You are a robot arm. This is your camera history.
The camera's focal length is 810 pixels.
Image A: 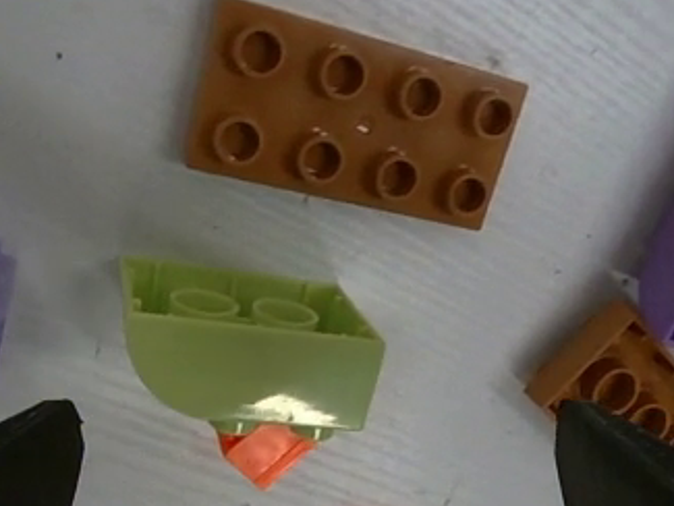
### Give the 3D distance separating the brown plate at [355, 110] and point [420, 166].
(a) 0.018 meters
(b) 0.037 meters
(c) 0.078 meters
(a) 0.018 meters

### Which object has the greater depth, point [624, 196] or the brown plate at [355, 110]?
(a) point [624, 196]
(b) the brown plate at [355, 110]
(a) point [624, 196]

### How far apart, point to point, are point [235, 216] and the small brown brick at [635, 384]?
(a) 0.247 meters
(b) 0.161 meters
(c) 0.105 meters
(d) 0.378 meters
(c) 0.105 meters

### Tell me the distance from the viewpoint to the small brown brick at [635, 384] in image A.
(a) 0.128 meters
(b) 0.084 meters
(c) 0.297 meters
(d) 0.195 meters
(d) 0.195 meters

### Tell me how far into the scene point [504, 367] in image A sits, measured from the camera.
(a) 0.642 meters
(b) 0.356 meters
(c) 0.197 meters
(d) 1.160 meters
(c) 0.197 meters

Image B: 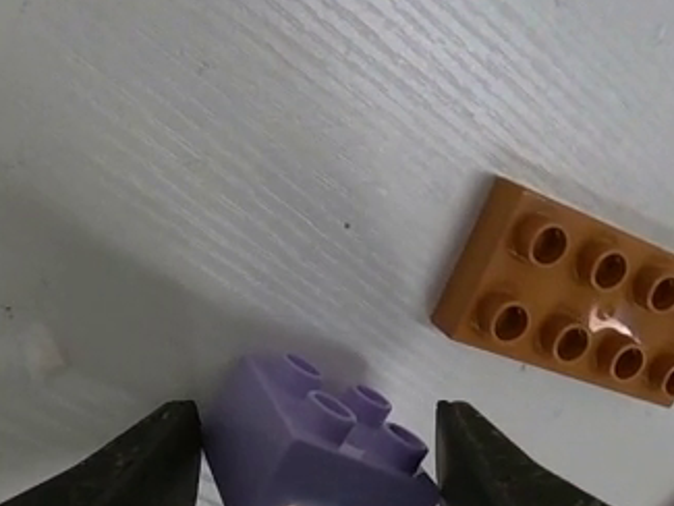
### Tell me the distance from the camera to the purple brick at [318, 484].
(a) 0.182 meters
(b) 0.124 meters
(b) 0.124 meters

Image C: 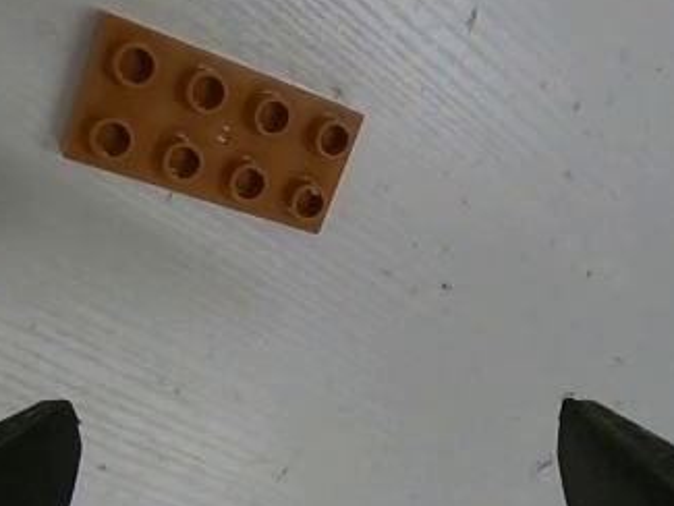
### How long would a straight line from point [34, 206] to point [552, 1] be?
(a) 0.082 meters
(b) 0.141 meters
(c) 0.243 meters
(b) 0.141 meters

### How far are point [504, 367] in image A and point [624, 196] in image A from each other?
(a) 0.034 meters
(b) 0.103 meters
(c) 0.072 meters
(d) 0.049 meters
(d) 0.049 meters

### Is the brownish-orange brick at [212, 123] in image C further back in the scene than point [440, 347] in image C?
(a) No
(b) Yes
(a) No

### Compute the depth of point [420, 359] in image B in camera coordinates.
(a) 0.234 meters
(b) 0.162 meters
(b) 0.162 meters

